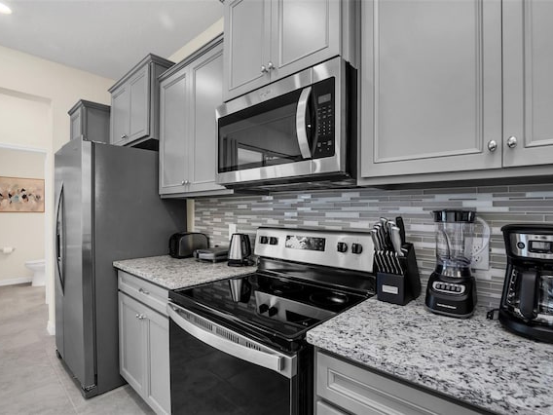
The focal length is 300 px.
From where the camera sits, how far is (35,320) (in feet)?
11.5

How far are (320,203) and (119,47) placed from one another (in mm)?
2544

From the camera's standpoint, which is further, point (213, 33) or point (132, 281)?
point (213, 33)

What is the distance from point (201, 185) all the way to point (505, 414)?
1.78m

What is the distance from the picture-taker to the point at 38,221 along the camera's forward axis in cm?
540

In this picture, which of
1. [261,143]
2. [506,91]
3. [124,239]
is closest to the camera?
[506,91]

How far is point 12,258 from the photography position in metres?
5.12

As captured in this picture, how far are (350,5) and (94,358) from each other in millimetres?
2502

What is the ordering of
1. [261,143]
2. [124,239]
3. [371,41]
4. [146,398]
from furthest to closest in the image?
[124,239] → [146,398] → [261,143] → [371,41]

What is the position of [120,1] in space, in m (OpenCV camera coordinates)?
(-1.14, -1.51, 2.20)

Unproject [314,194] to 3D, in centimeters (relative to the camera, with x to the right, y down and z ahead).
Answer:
(22, -8, 171)

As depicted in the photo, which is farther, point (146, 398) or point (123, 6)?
point (123, 6)

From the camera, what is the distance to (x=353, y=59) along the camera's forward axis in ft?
3.82

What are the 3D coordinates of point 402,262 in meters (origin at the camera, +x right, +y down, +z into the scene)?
(0.49, 0.21, 1.14)

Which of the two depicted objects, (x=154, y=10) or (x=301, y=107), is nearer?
(x=301, y=107)

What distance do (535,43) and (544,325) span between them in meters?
0.78

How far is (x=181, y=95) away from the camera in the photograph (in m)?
2.14

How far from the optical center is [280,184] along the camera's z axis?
58.6 inches

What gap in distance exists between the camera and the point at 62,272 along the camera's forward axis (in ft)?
7.61

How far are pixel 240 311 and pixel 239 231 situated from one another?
3.57 feet

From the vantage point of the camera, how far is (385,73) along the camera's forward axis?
42.2 inches

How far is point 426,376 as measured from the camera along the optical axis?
67 cm

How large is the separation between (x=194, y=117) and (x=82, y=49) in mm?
1775
